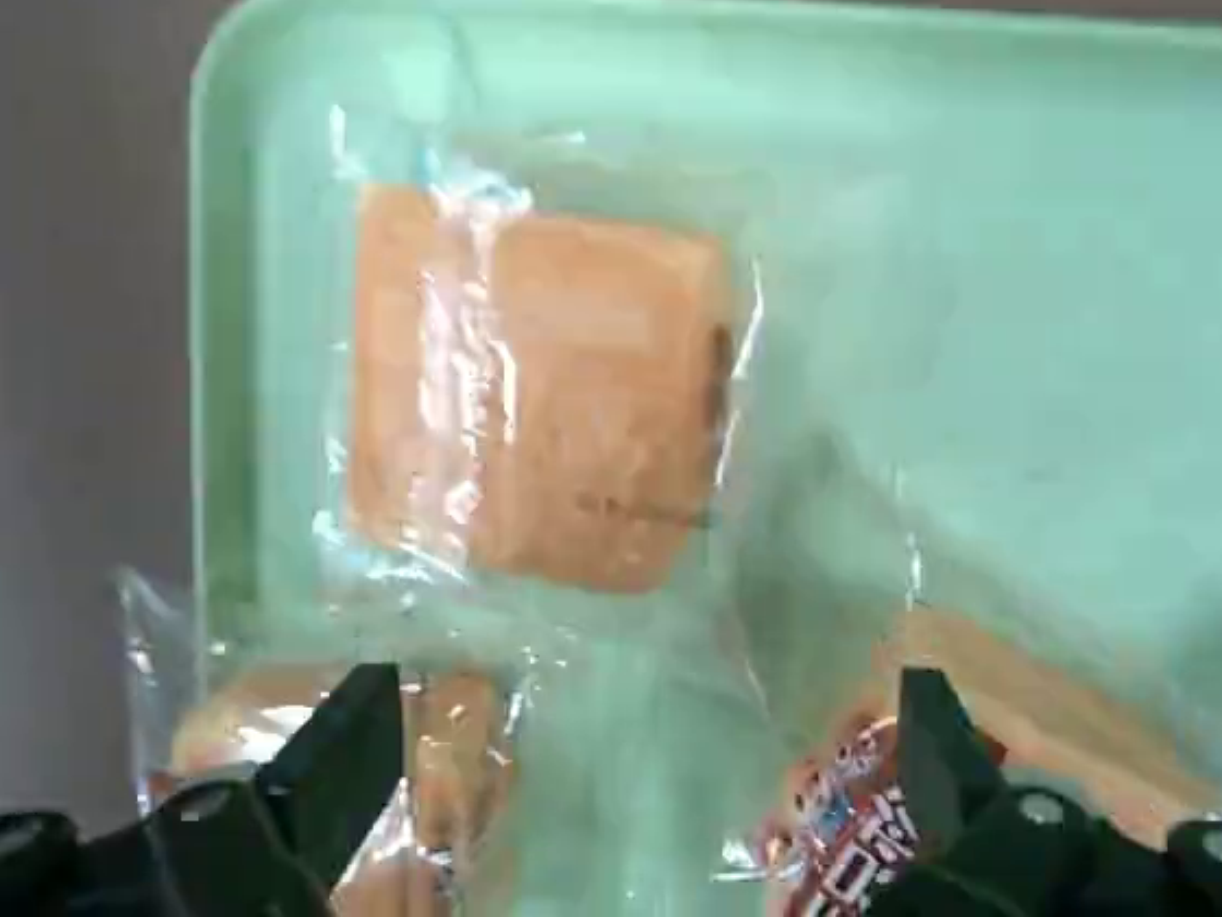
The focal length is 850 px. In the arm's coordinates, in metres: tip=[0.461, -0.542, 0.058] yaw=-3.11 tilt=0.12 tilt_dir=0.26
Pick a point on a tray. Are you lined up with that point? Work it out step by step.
Tray: pixel (1100, 304)
Spot straight below the gripper: (698, 572)
Gap right in the image ≈ 0.091 m
Gap up in the image ≈ 0.066 m
Image right, in the arm's axes = (cos(yaw), sin(yaw)) = (cos(-3.11), sin(-3.11)) = (-1.000, -0.032)
Image up, in the arm's axes = (-sin(yaw), cos(yaw)) = (0.032, -1.000)
Move = gap right × image right + gap up × image up = 0.091 × (-1.000, -0.032) + 0.066 × (0.032, -1.000) = (-0.089, -0.069) m
Target = tip + move = (0.461, -0.542) + (-0.089, -0.069) = (0.372, -0.611) m
Length of the move = √((-0.089)² + (-0.069)²) = 0.113 m
Lined up (within 0.02 m)? 0.113 ≥ 0.02, so no
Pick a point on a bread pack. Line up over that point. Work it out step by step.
Bread pack: pixel (544, 354)
Spot straight below the gripper: (698, 572)
Gap right in the image ≈ -0.030 m
Gap up in the image ≈ 0.056 m
Image right, in the arm's axes = (cos(yaw), sin(yaw)) = (cos(-3.11), sin(-3.11)) = (-1.000, -0.032)
Image up, in the arm's axes = (-sin(yaw), cos(yaw)) = (0.032, -1.000)
Move = gap right × image right + gap up × image up = -0.030 × (-1.000, -0.032) + 0.056 × (0.032, -1.000) = (0.032, -0.055) m
Target = tip + move = (0.461, -0.542) + (0.032, -0.055) = (0.493, -0.597) m
Length of the move = √(0.032² + (-0.055)²) = 0.064 m
Lined up before moving (within 0.02 m)? 0.064 ≥ 0.02, so no
